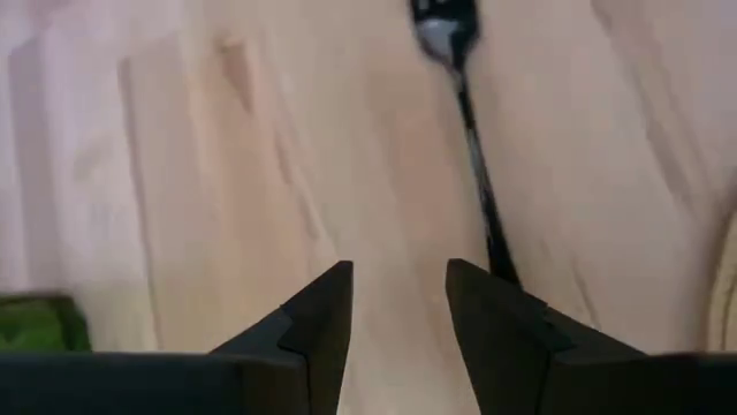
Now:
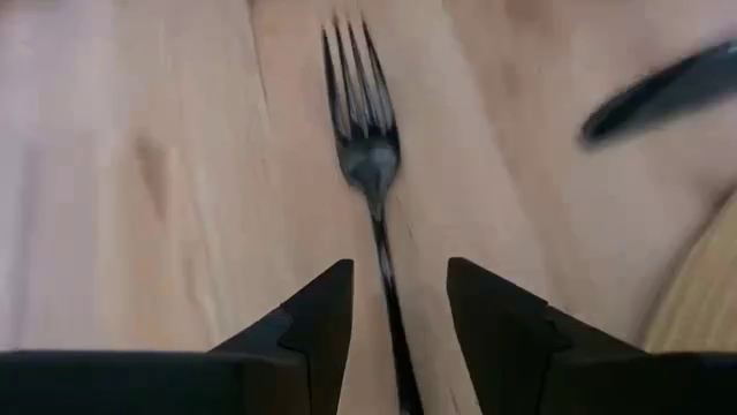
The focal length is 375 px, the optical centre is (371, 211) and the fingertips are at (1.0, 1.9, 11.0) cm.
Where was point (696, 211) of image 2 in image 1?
out of view
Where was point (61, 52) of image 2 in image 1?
out of view
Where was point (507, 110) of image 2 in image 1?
out of view
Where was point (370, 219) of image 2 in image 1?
[452, 91]
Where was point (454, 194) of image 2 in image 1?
[540, 59]
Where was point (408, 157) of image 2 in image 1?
[487, 14]
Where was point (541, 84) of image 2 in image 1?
out of view
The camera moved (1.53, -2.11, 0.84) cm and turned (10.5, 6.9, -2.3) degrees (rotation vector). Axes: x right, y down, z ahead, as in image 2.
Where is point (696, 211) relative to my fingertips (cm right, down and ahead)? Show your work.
In image 1: out of view, so can't triangulate
Depth ≈ 12.5 cm
Right of the camera ≈ 11.0 cm
Down from the camera ≈ 0.0 cm
From the fingertips = (right, down, depth) − fingertips = (11.0, 0.0, 12.5) − (1.0, 1.9, 11.0) = (10.0, -1.9, 1.5) cm
Is that point where the fingertips would close? no
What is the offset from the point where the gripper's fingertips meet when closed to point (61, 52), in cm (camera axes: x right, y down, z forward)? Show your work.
In image 1: out of view, so can't triangulate
Depth ≈ 20.1 cm
Right of the camera ≈ -16.9 cm
Down from the camera ≈ -8.7 cm
From the fingertips = (right, down, depth) − fingertips = (-16.9, -8.7, 20.1) − (1.0, 1.9, 11.0) = (-17.9, -10.6, 9.1) cm
Is that point where the fingertips would close? no
